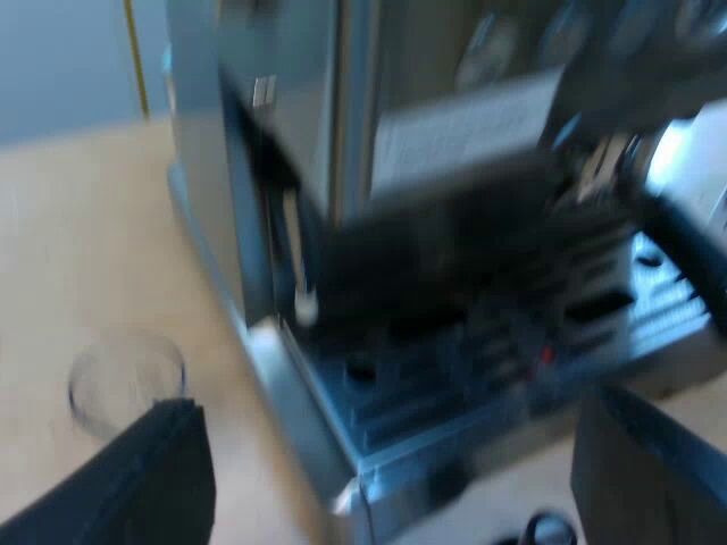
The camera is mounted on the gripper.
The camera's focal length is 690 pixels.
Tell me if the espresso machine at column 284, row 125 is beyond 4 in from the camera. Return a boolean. True
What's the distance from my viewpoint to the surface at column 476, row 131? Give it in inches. Roughly 9 in from the viewpoint.
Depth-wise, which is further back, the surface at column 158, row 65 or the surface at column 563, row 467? The farther one is the surface at column 158, row 65.
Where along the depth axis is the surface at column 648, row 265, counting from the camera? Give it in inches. It's about 19 in away.
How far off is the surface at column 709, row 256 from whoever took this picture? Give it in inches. I'd estimate 19 in.
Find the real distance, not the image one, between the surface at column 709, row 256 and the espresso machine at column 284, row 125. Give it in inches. 14 in or so.
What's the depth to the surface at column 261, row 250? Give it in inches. Around 15 in.
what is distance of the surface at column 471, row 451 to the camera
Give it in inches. The surface at column 471, row 451 sits about 15 in away.
